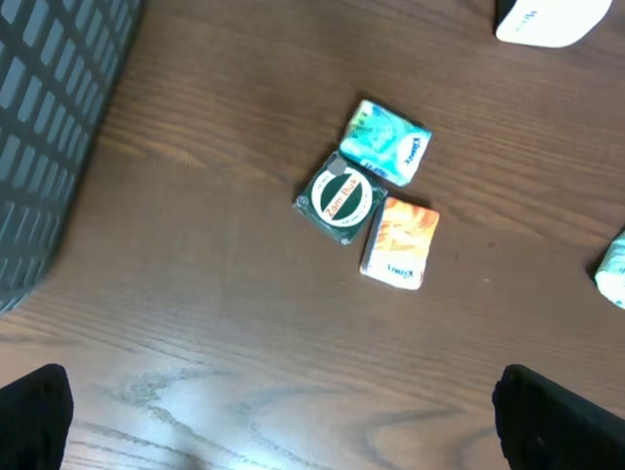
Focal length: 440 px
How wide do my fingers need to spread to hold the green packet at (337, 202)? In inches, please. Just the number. 2.4
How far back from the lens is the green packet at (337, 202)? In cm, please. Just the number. 40.1
